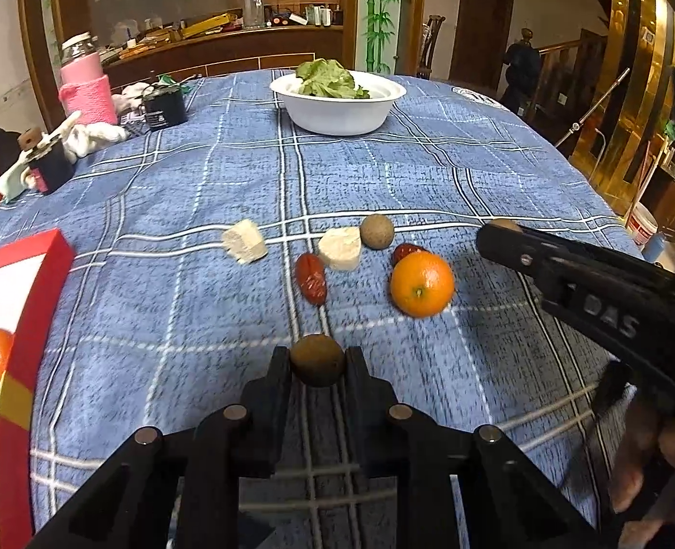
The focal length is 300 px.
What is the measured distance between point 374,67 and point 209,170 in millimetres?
1178

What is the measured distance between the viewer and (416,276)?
0.143m

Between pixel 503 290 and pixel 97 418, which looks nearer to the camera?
pixel 97 418

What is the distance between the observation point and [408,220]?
0.208 metres

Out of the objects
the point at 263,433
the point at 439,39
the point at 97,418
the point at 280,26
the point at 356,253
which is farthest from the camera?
the point at 439,39

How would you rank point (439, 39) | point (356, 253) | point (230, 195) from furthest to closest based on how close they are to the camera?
point (439, 39), point (230, 195), point (356, 253)

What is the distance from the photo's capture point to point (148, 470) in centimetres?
4.9

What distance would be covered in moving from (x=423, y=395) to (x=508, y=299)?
0.298ft

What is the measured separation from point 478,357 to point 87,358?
8.35 inches

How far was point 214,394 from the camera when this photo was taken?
12.1cm

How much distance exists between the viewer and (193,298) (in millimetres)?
156

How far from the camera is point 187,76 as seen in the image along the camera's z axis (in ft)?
2.716

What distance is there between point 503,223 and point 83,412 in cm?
24.4

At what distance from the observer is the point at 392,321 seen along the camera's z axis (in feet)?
0.509

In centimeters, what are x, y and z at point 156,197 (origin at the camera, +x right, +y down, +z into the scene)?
(-14.8, -6.4, 20.7)

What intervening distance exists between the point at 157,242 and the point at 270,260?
84 mm

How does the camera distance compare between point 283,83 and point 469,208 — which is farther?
point 283,83

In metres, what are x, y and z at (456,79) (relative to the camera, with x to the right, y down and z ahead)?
(1.879, -2.965, 3.595)

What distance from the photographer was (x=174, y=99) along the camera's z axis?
29.8 cm

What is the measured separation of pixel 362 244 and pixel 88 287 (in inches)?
7.55

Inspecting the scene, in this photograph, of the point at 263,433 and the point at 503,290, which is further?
the point at 503,290

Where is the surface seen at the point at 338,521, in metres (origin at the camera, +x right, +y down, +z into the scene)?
(0.003, 0.100, 0.091)

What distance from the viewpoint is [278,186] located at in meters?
0.224
